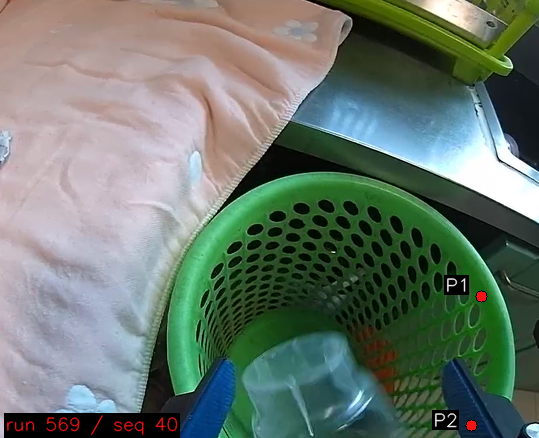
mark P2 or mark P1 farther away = mark P1
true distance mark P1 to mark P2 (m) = 0.226
